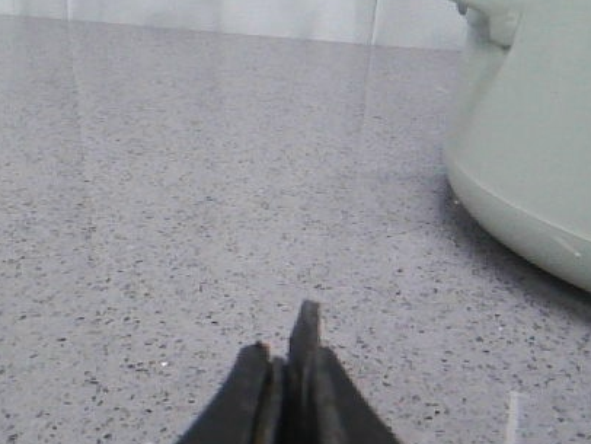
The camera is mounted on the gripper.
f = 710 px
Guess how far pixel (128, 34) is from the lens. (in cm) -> 71.9 cm
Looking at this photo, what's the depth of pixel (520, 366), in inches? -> 10.1 in
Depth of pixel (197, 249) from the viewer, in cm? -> 32.0 cm
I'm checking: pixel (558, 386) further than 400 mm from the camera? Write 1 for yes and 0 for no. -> 0
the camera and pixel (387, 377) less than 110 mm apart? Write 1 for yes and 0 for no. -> 0
